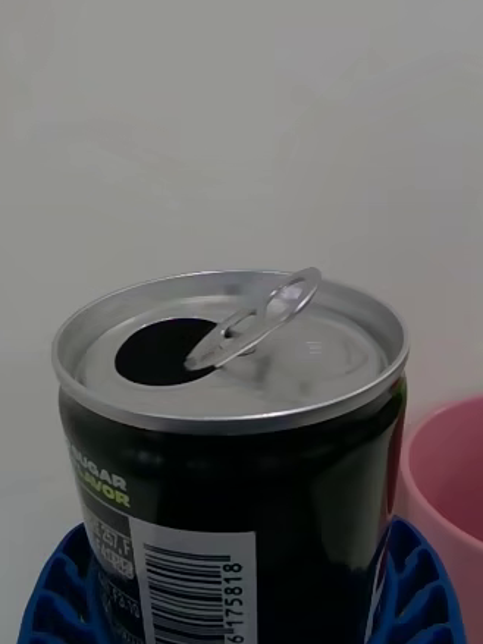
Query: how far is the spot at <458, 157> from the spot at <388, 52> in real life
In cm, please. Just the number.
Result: 7.8
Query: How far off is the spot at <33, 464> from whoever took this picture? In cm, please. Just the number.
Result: 24.9
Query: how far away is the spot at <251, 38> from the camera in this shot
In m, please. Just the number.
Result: 0.254
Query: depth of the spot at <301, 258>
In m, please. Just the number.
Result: 0.294
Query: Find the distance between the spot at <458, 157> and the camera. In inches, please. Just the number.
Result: 13.1
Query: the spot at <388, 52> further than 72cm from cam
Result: no
